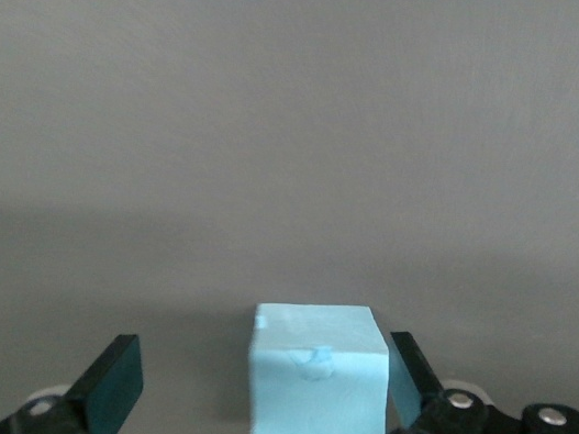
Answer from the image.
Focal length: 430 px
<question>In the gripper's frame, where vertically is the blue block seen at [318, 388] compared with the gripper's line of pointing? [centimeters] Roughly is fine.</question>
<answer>2 down</answer>
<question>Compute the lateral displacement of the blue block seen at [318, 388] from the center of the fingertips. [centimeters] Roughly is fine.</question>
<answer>2 right</answer>
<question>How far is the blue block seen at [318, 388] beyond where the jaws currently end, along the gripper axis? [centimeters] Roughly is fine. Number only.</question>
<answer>2</answer>
